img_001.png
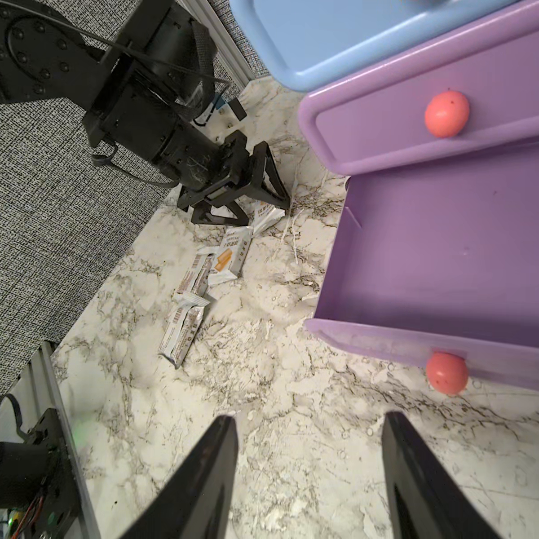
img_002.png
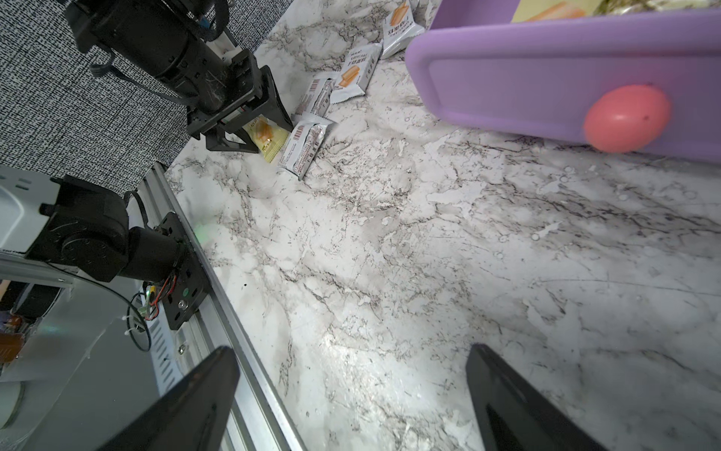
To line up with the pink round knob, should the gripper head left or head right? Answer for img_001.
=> Right
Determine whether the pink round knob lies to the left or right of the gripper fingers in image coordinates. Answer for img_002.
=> Right
